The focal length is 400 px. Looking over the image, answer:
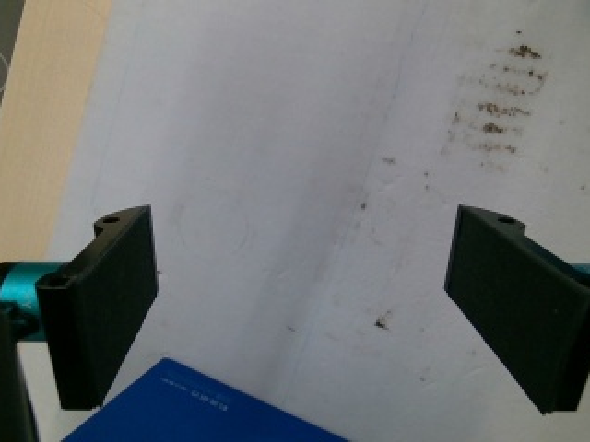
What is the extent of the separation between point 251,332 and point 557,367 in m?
0.21

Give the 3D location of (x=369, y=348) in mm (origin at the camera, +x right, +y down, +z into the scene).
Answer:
(47, 82, 259)

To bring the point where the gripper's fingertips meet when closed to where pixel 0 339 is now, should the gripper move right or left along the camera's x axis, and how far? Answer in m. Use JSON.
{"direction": "left", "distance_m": 0.048}

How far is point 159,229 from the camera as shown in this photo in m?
0.27

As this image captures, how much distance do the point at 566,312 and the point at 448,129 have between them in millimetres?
191

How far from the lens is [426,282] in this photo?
0.25m

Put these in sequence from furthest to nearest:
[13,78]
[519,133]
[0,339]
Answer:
[13,78], [519,133], [0,339]

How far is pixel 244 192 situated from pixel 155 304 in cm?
10.3

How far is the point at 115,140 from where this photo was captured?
0.899 ft

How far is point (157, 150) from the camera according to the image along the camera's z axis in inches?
10.65

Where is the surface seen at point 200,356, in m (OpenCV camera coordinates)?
(-0.067, 0.095, 0.275)

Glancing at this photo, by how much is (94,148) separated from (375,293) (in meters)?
0.22

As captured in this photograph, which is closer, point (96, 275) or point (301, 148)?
point (96, 275)

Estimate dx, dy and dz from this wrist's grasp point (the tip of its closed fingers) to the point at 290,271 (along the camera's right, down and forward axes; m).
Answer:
(-0.006, 0.027, 0.150)

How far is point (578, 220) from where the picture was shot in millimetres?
239

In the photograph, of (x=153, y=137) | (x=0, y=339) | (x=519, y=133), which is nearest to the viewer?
(x=0, y=339)

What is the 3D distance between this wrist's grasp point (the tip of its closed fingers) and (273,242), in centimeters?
15.2

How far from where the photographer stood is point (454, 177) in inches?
9.69

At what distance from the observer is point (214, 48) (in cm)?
26.1

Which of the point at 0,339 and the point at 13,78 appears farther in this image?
the point at 13,78

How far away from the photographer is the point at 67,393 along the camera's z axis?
0.07 meters

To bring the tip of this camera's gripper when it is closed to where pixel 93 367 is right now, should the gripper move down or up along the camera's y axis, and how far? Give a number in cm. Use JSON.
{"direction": "down", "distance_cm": 2.1}

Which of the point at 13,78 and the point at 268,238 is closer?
the point at 268,238

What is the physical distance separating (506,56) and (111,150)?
0.849 ft

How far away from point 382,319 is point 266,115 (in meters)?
0.15

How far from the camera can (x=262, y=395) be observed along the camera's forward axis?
0.27 metres

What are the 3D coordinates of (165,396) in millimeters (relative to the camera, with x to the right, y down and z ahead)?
(-81, 109, 241)
